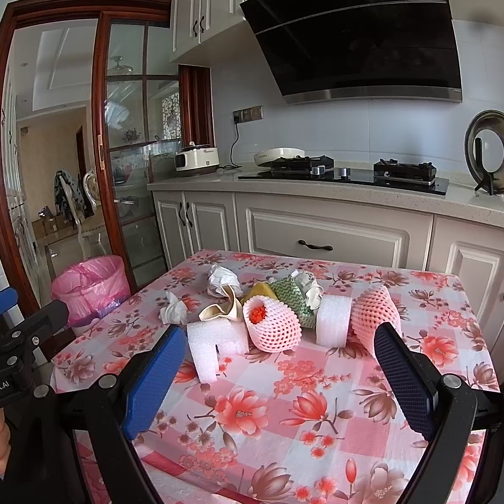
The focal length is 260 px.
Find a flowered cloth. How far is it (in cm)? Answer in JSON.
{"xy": [300, 437], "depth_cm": 26.5}
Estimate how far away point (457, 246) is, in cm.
57.2
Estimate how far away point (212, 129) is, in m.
1.691
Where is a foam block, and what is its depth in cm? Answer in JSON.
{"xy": [334, 312], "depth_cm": 39.5}
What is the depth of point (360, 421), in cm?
27.5
